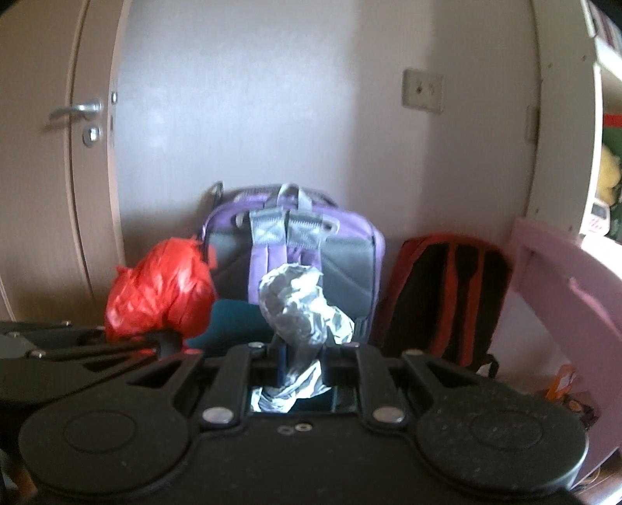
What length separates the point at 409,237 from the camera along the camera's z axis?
59.0 centimetres

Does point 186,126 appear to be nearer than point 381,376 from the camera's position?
No

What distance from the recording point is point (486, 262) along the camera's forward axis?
0.51 meters

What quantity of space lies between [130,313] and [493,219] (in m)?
0.66

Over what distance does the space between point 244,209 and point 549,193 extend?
0.59m

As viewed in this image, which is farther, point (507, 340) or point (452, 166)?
point (507, 340)

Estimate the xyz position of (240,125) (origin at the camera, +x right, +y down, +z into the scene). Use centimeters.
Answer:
(-14.3, -29.7, 55.2)

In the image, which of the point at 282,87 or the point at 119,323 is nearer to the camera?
the point at 119,323

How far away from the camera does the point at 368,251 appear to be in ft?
1.42

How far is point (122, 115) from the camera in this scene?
56.0 centimetres

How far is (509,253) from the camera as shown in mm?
525

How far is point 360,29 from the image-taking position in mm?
433

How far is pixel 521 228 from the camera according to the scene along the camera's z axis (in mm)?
484

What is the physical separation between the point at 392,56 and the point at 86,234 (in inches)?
32.12

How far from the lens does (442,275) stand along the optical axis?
0.53 m

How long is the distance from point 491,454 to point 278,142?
23.75 inches

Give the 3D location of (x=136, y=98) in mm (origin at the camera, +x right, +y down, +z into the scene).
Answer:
(-429, -418, 541)

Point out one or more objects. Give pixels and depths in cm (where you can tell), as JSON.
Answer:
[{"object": "red bag", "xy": [159, 291], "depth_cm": 15.0}, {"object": "teal bin", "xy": [233, 321], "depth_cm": 40.1}, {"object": "metal handle", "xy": [76, 109]}]
